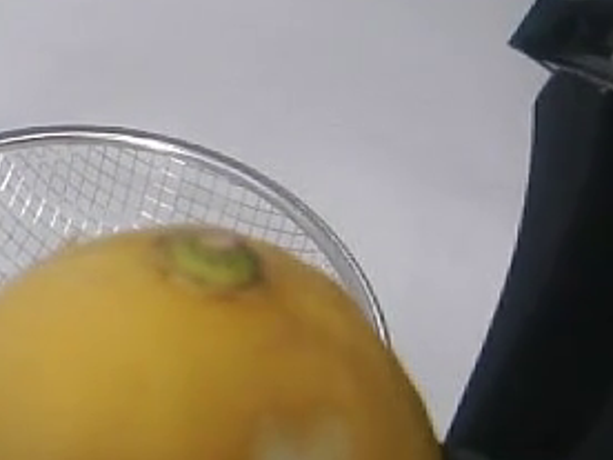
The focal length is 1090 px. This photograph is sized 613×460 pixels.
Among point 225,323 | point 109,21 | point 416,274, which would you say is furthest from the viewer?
point 109,21

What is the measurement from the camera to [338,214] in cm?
46.2

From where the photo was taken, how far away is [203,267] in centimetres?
10.4

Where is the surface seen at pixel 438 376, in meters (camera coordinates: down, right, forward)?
(0.053, 0.047, 0.409)

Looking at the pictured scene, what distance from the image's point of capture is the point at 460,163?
49.2cm

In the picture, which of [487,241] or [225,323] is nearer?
[225,323]

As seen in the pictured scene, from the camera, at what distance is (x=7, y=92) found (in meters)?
0.49

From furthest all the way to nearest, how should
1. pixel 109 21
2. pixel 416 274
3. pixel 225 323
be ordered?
pixel 109 21 > pixel 416 274 > pixel 225 323

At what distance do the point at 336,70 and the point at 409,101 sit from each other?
3.9cm

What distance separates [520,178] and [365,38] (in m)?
0.11

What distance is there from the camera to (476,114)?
517 mm

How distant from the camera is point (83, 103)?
0.49 m

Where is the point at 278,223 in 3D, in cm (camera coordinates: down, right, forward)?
(-0.2, -1.0, 38.0)

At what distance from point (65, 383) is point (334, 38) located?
468 millimetres

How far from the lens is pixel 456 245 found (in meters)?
0.46

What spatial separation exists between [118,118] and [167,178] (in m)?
0.11

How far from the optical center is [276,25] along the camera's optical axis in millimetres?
553

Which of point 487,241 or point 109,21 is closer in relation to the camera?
point 487,241

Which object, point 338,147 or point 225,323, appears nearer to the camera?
point 225,323

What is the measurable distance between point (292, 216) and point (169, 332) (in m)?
0.28

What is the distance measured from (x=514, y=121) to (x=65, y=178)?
22.5 centimetres

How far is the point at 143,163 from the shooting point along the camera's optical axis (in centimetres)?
38.9

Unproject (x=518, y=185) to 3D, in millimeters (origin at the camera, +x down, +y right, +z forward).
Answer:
(-19, 89, 485)
